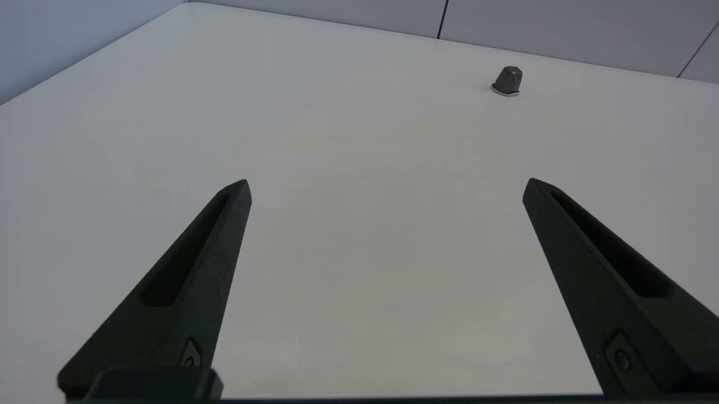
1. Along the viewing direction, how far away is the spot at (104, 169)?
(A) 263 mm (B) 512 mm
A
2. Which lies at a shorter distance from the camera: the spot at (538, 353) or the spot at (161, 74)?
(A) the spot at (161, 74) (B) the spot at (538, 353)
B
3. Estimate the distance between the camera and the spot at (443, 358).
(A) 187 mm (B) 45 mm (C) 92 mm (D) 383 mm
A
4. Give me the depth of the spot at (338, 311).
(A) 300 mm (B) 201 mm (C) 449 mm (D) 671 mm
B
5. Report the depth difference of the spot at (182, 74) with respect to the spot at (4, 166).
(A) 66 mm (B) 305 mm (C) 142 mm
C
